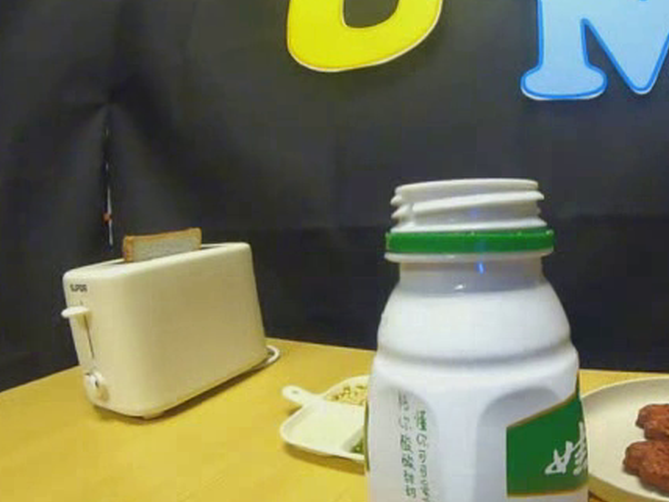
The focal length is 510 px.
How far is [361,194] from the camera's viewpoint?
770mm

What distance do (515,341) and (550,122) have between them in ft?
2.053

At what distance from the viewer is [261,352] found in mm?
606

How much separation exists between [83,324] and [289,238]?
42.2 centimetres

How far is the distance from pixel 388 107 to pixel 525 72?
0.683ft

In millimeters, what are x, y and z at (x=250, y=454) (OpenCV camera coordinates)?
(-75, 177, 374)

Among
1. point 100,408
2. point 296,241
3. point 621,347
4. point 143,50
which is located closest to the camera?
point 100,408

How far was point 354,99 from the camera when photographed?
2.518 ft

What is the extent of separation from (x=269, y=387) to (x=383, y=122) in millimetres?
460

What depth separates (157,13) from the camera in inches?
39.55

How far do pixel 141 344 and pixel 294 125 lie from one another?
19.60 inches

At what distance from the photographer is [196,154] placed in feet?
3.079

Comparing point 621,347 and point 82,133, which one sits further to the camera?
point 82,133

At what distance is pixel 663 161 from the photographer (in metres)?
0.552

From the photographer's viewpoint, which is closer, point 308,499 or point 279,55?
point 308,499

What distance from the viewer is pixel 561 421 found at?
3.57 inches

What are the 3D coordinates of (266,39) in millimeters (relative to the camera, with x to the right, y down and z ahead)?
(-147, -430, 851)

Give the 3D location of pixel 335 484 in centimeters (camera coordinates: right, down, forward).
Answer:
(-0.8, 17.8, 31.5)

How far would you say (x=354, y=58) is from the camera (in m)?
0.765

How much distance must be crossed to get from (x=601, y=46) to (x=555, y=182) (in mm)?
234

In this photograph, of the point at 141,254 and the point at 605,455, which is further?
the point at 141,254

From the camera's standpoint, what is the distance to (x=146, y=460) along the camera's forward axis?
0.375 meters

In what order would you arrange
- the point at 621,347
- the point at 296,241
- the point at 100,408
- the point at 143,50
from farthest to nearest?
the point at 143,50 → the point at 296,241 → the point at 621,347 → the point at 100,408
